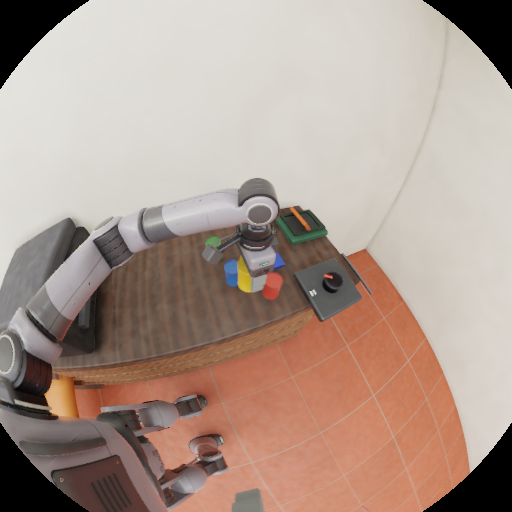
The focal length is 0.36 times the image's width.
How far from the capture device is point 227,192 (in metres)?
0.263

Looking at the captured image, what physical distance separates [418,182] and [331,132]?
42.85 inches

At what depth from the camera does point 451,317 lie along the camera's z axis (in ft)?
2.926

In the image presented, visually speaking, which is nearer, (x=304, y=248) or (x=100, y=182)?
(x=100, y=182)

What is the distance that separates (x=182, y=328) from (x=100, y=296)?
39.8 cm

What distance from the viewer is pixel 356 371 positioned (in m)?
1.057

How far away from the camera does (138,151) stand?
1.471 feet

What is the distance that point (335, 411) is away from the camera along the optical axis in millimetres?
873

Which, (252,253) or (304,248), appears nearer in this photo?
(252,253)

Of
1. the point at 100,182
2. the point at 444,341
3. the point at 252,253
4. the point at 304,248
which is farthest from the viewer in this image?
the point at 444,341

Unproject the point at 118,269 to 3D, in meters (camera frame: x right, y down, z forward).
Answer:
(-0.581, 0.057, 0.625)

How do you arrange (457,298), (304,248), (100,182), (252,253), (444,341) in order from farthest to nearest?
(444,341) → (457,298) → (304,248) → (100,182) → (252,253)

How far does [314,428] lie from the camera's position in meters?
0.803

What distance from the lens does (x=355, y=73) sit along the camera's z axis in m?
0.420

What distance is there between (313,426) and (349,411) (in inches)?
11.34

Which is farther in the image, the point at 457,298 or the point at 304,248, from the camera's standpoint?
the point at 457,298

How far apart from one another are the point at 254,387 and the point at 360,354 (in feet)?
2.786

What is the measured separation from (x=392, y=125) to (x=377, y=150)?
0.208 metres

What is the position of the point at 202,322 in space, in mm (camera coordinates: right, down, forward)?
(-167, 207, 531)

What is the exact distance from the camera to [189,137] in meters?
0.494

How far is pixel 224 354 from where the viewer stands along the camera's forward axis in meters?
0.822

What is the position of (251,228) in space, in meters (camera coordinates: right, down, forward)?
(-0.007, -0.043, 0.285)

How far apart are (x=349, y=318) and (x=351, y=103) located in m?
1.491
